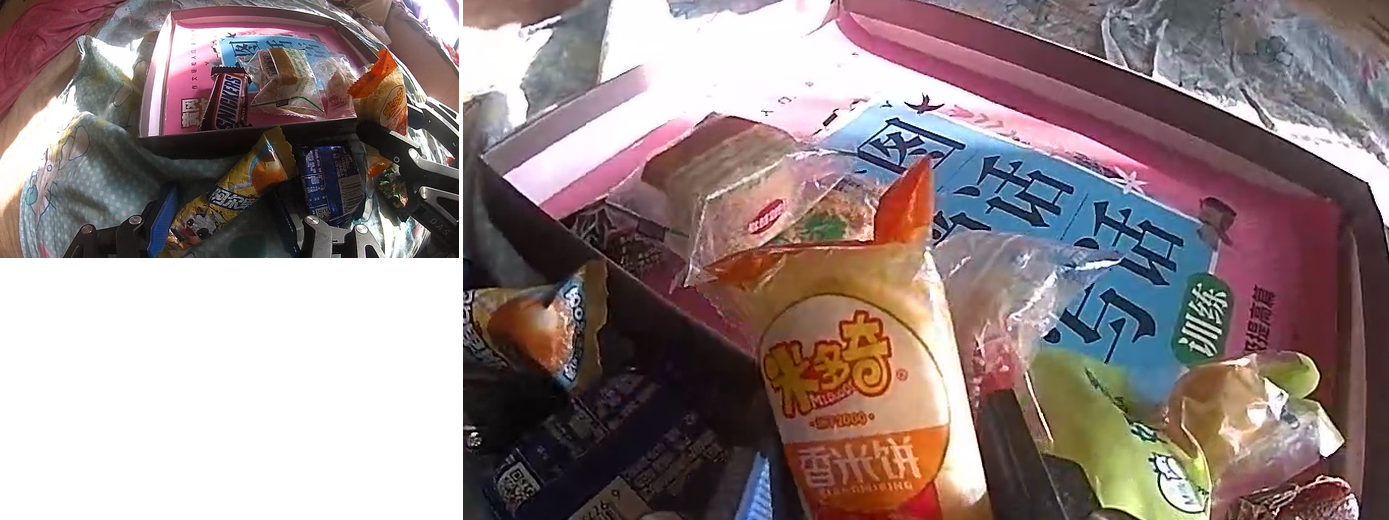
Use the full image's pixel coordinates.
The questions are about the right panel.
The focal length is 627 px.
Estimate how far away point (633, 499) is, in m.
0.122
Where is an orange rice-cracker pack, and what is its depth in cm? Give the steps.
Location: (885, 430)
Endpoints: (791, 477), (977, 437)
Size in pixels = sqrt((977 - 791)^2 + (477 - 437)^2) = 190 px
Actual size: about 3.1 cm
Depth = focal length * actual size / size in pixels = 627 * 3.1 / 190 = 10.2 cm
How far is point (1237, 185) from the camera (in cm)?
26.1
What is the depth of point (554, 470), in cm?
12.6
